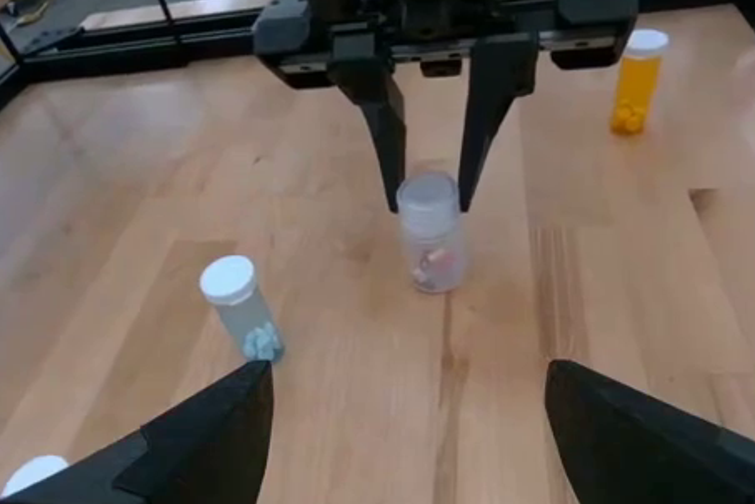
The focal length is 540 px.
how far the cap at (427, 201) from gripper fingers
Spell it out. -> One hundred sixty-eight millimetres
